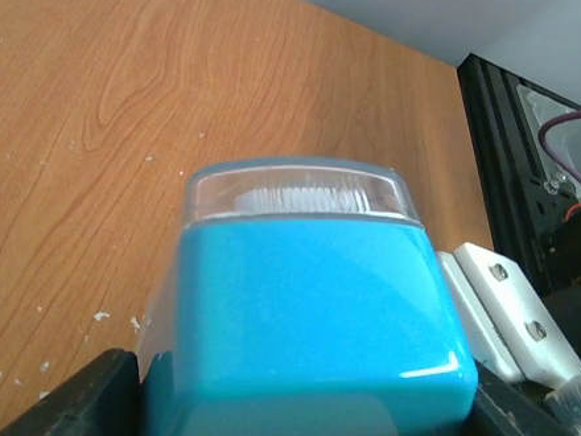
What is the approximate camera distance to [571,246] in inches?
16.04

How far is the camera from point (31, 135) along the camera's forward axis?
310 mm

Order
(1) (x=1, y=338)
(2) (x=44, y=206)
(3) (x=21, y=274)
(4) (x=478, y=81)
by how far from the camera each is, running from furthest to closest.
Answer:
(4) (x=478, y=81) > (2) (x=44, y=206) > (3) (x=21, y=274) > (1) (x=1, y=338)

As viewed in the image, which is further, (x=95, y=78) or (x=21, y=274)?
(x=95, y=78)

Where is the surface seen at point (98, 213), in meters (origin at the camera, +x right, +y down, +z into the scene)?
(-0.112, -0.003, 0.297)

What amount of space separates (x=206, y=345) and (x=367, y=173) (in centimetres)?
3.7

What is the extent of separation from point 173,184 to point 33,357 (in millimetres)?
135

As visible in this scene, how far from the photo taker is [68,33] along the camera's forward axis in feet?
1.238

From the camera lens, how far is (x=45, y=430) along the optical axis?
0.210 feet

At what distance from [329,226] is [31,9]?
15.60 inches

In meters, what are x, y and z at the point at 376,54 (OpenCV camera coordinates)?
(0.093, -0.175, 0.548)

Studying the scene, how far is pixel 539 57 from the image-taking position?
0.634 metres

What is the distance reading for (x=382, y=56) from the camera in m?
0.550

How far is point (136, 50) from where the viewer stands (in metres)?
0.397

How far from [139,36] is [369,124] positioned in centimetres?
21.0

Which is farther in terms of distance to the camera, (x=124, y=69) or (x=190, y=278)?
(x=124, y=69)

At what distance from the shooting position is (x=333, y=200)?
0.079 m

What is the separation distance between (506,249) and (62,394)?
1.365ft

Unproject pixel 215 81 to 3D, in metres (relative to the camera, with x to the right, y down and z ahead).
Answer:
(-0.061, -0.111, 0.414)

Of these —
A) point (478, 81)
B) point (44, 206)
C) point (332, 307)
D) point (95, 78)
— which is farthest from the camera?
point (478, 81)

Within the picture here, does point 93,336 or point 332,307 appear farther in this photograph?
point 93,336

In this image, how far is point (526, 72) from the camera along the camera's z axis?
651 mm
